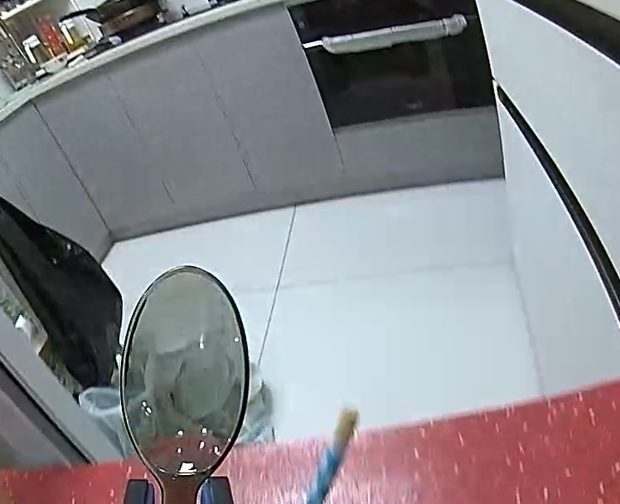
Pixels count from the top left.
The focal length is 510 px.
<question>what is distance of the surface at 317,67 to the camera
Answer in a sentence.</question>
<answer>The camera depth at the surface at 317,67 is 1.633 m.</answer>
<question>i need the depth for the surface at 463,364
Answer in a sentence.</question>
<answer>The surface at 463,364 lies at roughly 1.157 m from the camera.</answer>
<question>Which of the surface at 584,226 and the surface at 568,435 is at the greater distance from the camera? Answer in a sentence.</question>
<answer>Of the surface at 584,226 and the surface at 568,435, the one with the larger depth is the surface at 584,226.</answer>
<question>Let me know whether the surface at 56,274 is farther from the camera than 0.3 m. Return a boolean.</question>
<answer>True</answer>
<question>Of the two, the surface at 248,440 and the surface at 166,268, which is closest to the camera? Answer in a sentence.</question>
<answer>In this photo, of the surface at 248,440 and the surface at 166,268, the one closer to the camera is the surface at 248,440.</answer>
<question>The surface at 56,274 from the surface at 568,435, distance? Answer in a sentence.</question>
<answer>A string stretched from the surface at 56,274 to the surface at 568,435 would measure 0.763 m.</answer>
